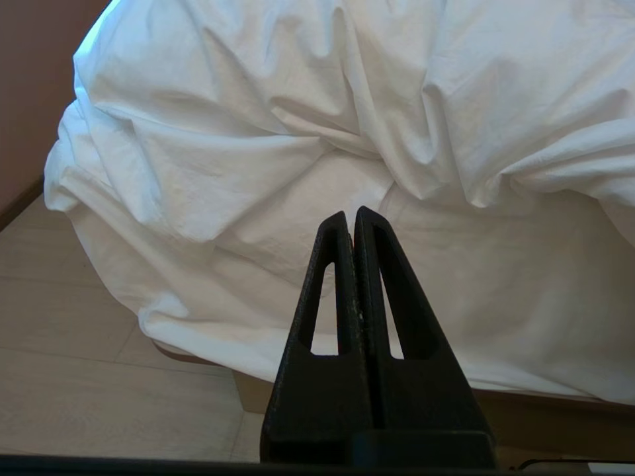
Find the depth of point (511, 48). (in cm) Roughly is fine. 29 centimeters
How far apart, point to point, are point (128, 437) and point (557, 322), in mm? 738 millimeters
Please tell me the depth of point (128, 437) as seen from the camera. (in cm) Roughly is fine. 78 centimeters
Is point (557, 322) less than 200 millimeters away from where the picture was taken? nope
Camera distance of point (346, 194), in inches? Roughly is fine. 16 inches
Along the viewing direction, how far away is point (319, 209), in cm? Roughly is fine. 41 centimeters
